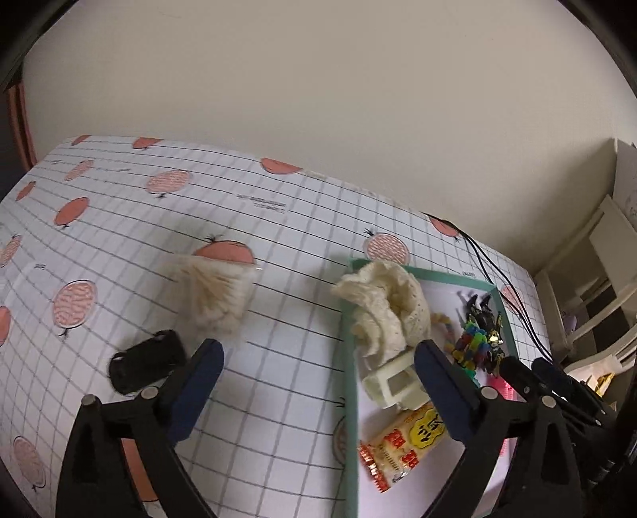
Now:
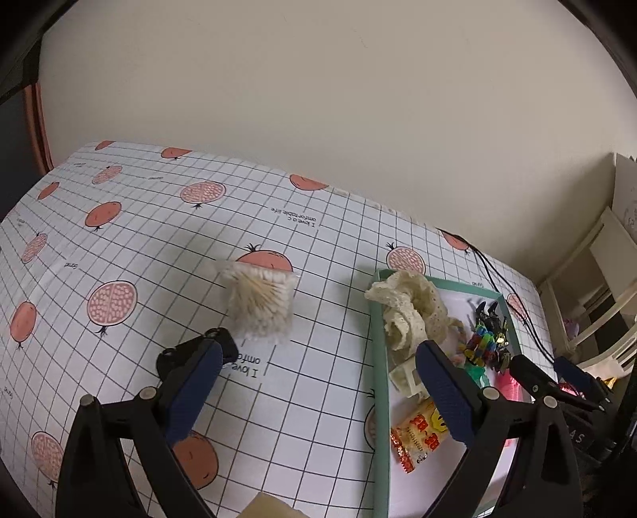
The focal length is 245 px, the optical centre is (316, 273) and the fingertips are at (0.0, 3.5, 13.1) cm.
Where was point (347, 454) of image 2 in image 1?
[312, 471]
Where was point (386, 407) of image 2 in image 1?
[355, 421]
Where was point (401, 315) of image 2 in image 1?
[371, 316]
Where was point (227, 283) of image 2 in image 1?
[181, 279]
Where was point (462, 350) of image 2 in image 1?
[450, 350]
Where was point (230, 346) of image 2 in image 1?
[179, 350]
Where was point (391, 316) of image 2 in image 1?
[360, 316]
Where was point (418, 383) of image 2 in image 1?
[398, 391]
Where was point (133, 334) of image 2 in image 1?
[92, 336]
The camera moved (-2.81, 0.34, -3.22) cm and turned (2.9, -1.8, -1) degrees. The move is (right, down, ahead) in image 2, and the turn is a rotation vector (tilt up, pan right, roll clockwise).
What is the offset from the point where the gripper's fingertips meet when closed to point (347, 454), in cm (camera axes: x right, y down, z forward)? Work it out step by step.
In image 1: (312, 471)
Lens distortion: too large to triangulate
Depth by eye ≈ 17.1 cm
Right of the camera ≈ 2.7 cm
Down from the camera ≈ 16.0 cm
Offset = (right, down, depth) - fingertips = (2.7, 16.0, 17.1) - (0.0, 3.5, 13.1) = (2.7, 12.5, 4.0) cm
Between the fingers? no
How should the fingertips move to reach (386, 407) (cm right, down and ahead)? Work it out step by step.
In image 1: (355, 421)
Lens distortion: large, but it has little effect on this depth
With the camera's turn undone = (355, 421) rotated by (-2.9, 1.8, 1) degrees = (362, 440)
Parallax in y = 440 - 407 = 33 px
Pixels from centre = 440 - 273 = 167 px
Depth = (focal length * move down - pixels from centre * move ahead) / parallax = (245 * 0.34 - 167 * (-3.22)) / 33 = (83.3 - (-537.74)) / 33 = 621.04 / 33 = 18.8 cm
Right of the camera ≈ 6.2 cm
Down from the camera ≈ 12.0 cm
Offset = (right, down, depth) - fingertips = (6.2, 12.0, 18.8) - (0.0, 3.5, 13.1) = (6.2, 8.5, 5.7) cm
Between the fingers? no
